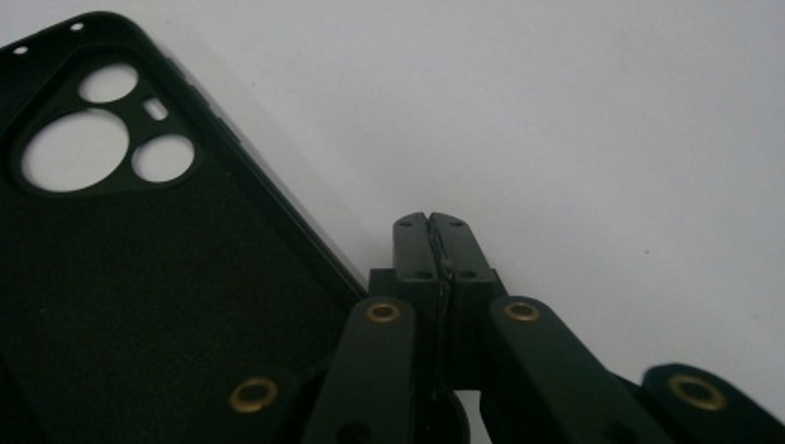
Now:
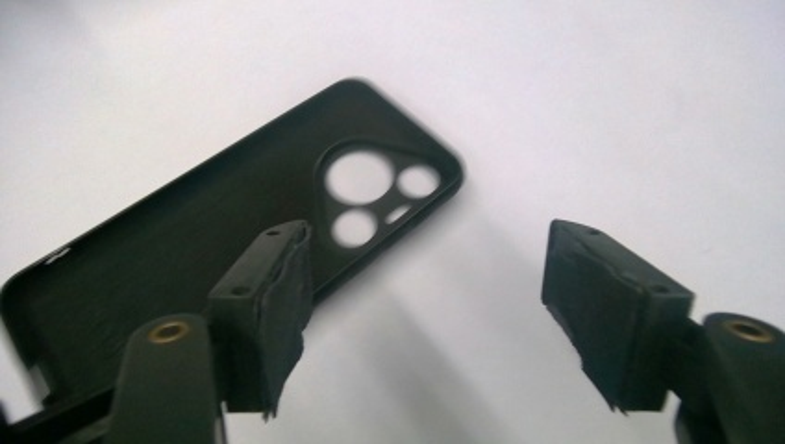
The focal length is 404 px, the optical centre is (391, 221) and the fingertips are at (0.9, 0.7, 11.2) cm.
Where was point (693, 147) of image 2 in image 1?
[637, 106]
